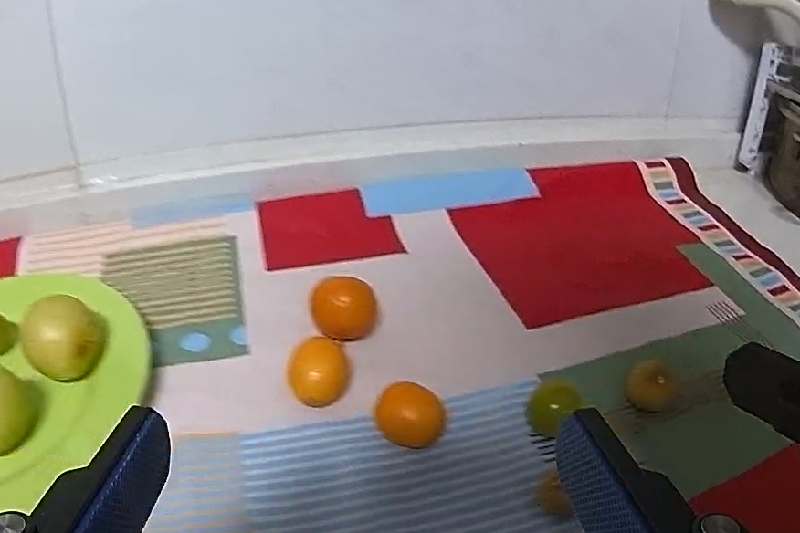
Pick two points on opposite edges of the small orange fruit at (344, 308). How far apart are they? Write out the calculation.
Actual span: about 3.8 cm
Edges: (310, 308), (377, 308)
Span in pixels = 377 - 310 = 67 px
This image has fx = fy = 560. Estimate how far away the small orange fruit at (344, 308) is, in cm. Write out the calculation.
Distance = focal length * actual span / span in pixels = 560 * 3.8 / 67 = 31.8 cm
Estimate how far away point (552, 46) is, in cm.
46.0
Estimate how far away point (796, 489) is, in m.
0.215
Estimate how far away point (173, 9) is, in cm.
37.1
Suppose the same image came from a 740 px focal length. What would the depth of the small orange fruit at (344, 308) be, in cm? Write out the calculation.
Distance = focal length * actual span / span in pixels = 740 * 3.8 / 67 = 42.0 cm
